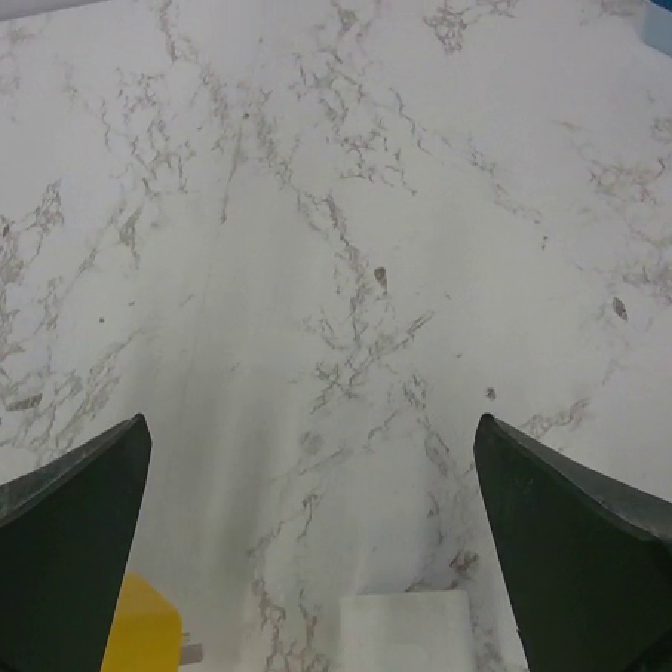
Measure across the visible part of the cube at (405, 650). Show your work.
Real size ≈ 5.3 cm
Edges: (340, 652), (472, 648)
Size in the image = √((472 − 340)² + (652 − 648)²) = 132 px
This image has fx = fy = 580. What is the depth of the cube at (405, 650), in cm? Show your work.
Distance = focal length × real size / size in the image = 580 × 5.3 / 132 = 23.3 cm
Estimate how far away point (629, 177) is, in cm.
32.8
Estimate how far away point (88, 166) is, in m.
0.451
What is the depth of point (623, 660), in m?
0.078
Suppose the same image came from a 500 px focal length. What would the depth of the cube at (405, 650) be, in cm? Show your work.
Distance = focal length × real size / size in the image = 500 × 5.3 / 132 = 20.1 cm
